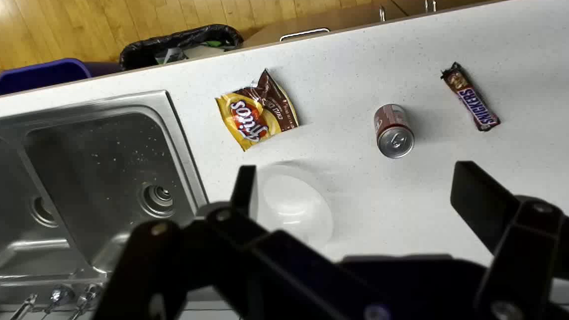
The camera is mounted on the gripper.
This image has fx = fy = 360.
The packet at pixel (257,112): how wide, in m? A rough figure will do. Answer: 0.12
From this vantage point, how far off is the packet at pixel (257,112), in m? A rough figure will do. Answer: 0.65
